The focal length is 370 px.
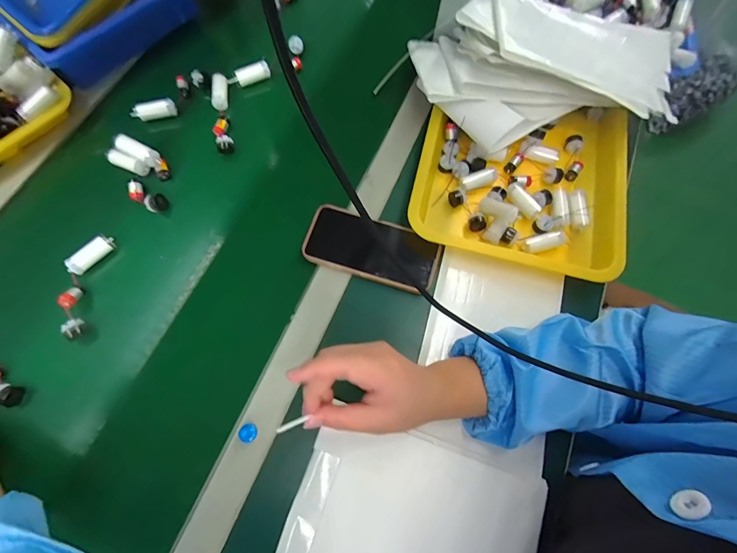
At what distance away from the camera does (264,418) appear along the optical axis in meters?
0.402

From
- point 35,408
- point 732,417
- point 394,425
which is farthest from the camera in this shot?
point 35,408

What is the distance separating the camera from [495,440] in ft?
1.216

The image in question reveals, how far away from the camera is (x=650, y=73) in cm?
49.8

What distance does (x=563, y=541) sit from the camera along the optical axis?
337mm

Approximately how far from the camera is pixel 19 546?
10.40 inches

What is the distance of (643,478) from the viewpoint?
0.830 feet

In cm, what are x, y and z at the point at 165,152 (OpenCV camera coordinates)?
(-28.4, -17.4, 51.2)

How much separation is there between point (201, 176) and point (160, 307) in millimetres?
187

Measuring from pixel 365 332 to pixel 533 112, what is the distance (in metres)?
0.362

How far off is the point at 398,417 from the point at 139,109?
53.3 centimetres

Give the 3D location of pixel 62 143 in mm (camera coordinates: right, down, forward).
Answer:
(-428, -185, 511)

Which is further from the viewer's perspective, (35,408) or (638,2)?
(638,2)

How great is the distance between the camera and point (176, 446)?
45.3 cm

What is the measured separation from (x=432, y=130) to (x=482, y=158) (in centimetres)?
7.7

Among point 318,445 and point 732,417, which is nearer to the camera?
point 732,417

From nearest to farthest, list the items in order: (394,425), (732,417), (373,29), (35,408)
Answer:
(732,417)
(394,425)
(35,408)
(373,29)

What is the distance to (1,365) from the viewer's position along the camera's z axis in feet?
1.366

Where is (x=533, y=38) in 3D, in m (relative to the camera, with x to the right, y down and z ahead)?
(0.220, -0.318, 0.489)

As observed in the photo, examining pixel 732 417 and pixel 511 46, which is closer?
pixel 732 417

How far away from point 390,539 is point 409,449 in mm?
83

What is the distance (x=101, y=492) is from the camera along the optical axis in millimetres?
407

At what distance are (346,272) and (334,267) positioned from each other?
0.016m
